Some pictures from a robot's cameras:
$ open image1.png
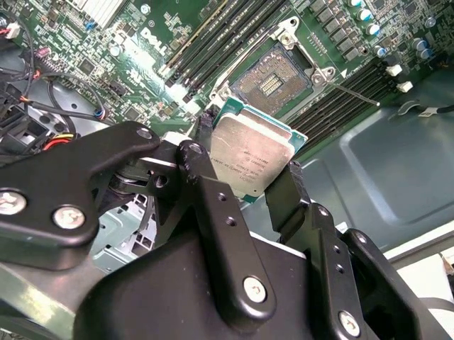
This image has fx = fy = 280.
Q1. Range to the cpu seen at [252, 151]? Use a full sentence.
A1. The camera sees the cpu seen at [252, 151] at a depth of 15 centimetres.

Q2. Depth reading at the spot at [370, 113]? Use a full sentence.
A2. Seen from the camera, the spot at [370, 113] lies at a depth of 27 centimetres.

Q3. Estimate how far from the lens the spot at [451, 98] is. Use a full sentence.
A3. The spot at [451, 98] is at a depth of 22 centimetres.

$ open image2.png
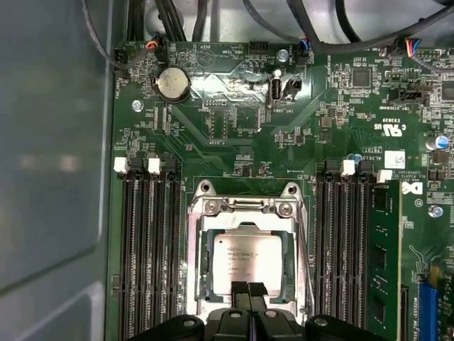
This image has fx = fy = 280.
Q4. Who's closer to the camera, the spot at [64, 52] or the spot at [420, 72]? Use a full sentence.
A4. Checking the spot at [64, 52] against the spot at [420, 72], the one with less depth is the spot at [64, 52].

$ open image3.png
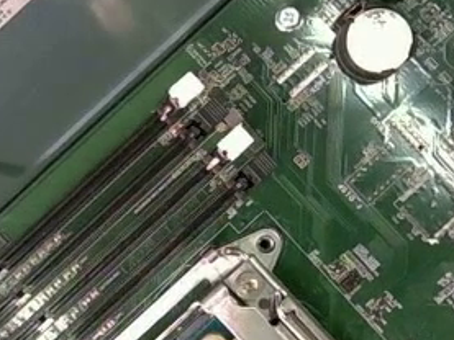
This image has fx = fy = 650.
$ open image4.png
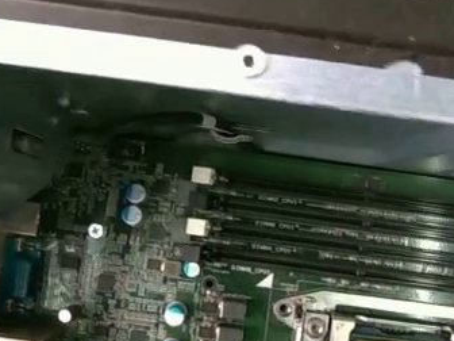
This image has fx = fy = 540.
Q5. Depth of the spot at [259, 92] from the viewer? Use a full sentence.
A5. Looking through the camera, the spot at [259, 92] is about 8 centimetres away.

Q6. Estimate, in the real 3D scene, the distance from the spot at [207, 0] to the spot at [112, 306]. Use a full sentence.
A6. Between the spot at [207, 0] and the spot at [112, 306], the distance is 17 centimetres.

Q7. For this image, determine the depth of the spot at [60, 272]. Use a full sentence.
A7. From the lens, the spot at [60, 272] is about 22 centimetres away.

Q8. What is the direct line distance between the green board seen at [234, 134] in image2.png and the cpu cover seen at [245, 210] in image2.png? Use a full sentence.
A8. The real-world distance between the green board seen at [234, 134] in image2.png and the cpu cover seen at [245, 210] in image2.png is approximately 5 centimetres.

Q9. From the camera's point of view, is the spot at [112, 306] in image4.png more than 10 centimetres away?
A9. Yes.

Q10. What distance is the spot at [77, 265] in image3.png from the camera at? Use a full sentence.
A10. The image puts the spot at [77, 265] in image3.png at a depth of 20 centimetres.

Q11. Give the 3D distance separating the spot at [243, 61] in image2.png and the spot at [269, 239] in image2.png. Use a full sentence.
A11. The spot at [243, 61] in image2.png and the spot at [269, 239] in image2.png are 12 centimetres apart.

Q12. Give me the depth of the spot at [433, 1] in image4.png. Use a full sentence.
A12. The range from the camera to the spot at [433, 1] in image4.png is 8 centimetres.

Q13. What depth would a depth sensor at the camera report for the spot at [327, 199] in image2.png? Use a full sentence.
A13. Looking through the camera, the spot at [327, 199] in image2.png is about 18 centimetres away.

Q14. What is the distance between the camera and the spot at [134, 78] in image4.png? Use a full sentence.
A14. The camera sees the spot at [134, 78] in image4.png at a depth of 8 centimetres.

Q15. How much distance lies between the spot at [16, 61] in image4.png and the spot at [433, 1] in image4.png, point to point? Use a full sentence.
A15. The spot at [16, 61] in image4.png and the spot at [433, 1] in image4.png are 6 centimetres apart.

